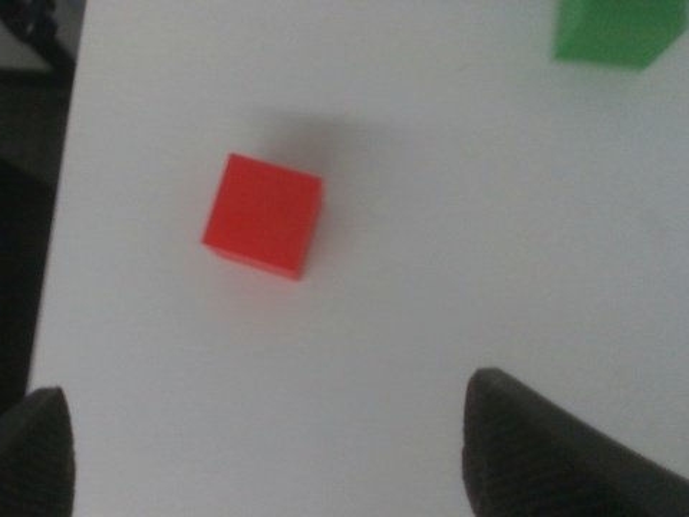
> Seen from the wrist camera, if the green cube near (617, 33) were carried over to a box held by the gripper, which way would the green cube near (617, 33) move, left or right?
left
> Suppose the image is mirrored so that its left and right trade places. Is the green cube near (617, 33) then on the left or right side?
left
